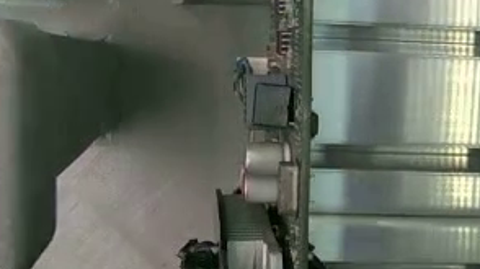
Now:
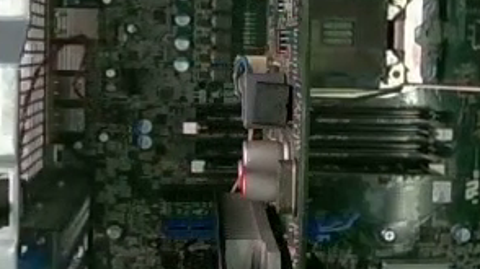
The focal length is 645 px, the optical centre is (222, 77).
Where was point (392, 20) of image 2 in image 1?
out of view
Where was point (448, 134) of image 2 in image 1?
out of view
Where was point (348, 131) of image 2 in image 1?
out of view
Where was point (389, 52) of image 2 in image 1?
out of view
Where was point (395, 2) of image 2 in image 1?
out of view
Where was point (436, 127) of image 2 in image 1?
out of view
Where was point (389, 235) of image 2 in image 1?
out of view
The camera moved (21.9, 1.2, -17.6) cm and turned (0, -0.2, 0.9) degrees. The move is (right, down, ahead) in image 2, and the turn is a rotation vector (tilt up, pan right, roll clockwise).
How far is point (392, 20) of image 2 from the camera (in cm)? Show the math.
Match in image 1: out of view, so can't triangulate
Depth by eye ≈ 37.9 cm
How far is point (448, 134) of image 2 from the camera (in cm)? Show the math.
Match in image 1: out of view, so can't triangulate
Depth by eye ≈ 37.1 cm
